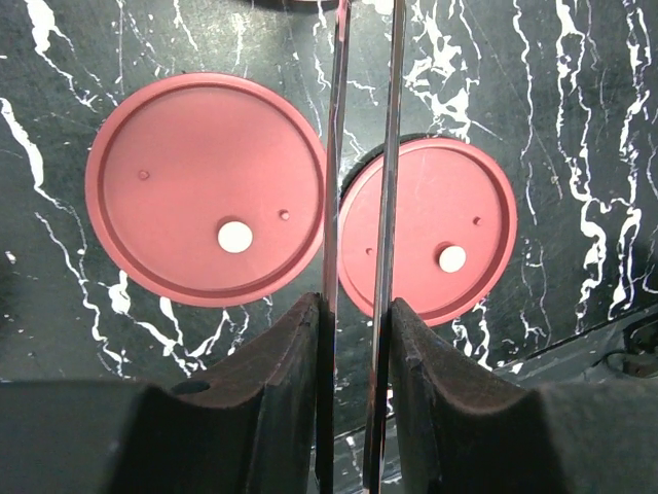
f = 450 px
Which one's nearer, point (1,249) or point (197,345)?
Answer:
point (1,249)
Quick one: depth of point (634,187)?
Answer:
368 millimetres
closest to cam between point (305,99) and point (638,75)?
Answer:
point (305,99)
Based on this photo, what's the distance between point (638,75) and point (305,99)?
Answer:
266 millimetres
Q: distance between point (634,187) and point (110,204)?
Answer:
409 millimetres
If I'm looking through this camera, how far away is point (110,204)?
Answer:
274 millimetres
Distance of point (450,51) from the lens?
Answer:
293 millimetres
